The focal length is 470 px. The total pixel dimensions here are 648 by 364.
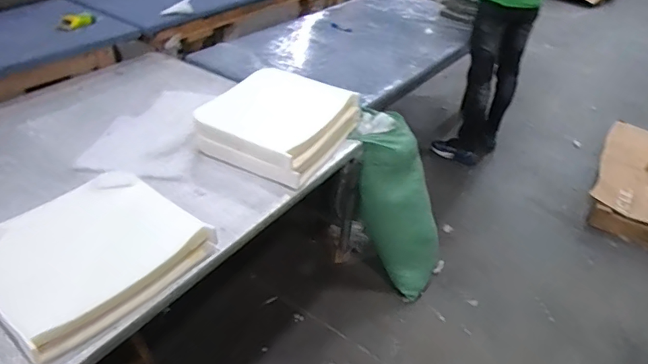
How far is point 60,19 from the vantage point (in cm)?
206.0

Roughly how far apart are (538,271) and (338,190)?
101.0 cm

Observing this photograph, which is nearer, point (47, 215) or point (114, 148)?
point (47, 215)

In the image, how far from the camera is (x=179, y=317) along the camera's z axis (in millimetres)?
1768

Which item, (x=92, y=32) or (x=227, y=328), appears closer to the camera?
(x=227, y=328)

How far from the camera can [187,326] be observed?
5.822ft

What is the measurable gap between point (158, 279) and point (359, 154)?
2.931 feet

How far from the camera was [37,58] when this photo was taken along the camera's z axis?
1.80m

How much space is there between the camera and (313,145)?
1522mm

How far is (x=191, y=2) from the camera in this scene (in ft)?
7.99

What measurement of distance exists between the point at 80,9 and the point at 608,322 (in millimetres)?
2598

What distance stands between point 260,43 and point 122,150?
3.429 ft

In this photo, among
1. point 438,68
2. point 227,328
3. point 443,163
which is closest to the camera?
point 227,328

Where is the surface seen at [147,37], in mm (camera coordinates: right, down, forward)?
(-835, -685, 2208)

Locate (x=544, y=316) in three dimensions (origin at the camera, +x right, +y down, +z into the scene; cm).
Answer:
(88.5, 53.8, 187.1)

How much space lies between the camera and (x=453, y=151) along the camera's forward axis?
2.80 metres

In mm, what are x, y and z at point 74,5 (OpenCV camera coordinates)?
(-1141, -808, 2138)

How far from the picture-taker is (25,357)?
3.048 ft

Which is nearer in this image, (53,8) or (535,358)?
(535,358)

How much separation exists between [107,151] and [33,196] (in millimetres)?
247

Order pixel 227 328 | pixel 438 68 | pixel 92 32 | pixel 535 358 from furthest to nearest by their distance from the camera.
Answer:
pixel 438 68 → pixel 92 32 → pixel 227 328 → pixel 535 358

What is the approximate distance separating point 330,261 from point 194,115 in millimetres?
856

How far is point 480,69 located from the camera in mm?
2547
